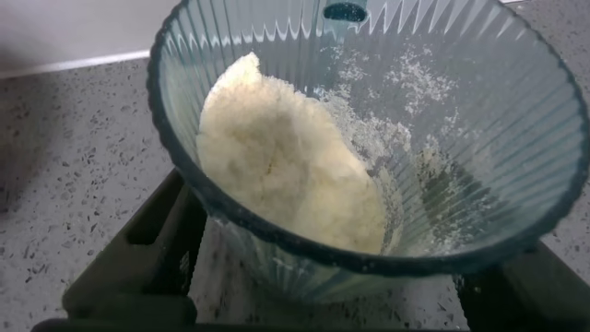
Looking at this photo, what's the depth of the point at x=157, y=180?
158 millimetres

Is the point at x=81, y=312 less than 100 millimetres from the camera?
yes

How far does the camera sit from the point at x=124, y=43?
196 millimetres

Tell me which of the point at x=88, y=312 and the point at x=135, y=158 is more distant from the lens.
the point at x=135, y=158

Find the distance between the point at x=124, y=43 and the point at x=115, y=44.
6 millimetres

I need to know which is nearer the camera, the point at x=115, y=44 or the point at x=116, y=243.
the point at x=116, y=243

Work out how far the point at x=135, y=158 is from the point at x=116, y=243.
102 millimetres

